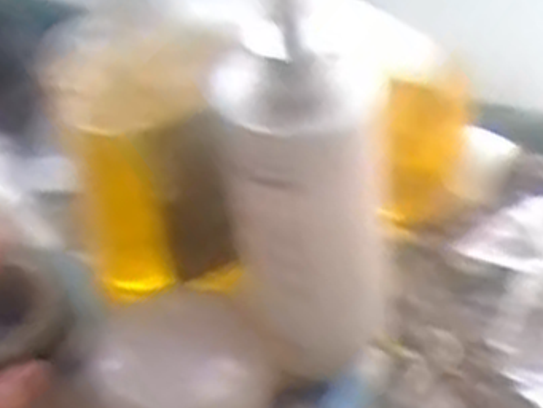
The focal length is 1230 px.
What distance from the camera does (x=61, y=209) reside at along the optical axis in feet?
1.900

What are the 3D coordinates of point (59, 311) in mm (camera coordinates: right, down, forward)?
(-83, 42, 484)

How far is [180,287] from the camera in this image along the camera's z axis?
0.517 metres

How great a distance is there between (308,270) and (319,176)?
0.041 m

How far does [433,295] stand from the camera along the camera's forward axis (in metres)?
0.531

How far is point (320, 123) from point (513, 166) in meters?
0.142

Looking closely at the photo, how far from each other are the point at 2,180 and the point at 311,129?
20.2cm

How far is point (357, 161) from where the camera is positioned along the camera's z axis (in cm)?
45.5

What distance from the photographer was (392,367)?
0.490 meters

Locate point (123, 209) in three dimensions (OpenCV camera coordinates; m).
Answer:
(-0.059, 0.003, 0.495)

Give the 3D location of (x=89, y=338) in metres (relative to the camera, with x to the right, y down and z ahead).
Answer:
(-0.072, 0.054, 0.491)

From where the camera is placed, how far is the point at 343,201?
461 mm

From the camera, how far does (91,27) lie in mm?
488

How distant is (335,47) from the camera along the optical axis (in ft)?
1.388

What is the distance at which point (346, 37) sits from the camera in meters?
0.426
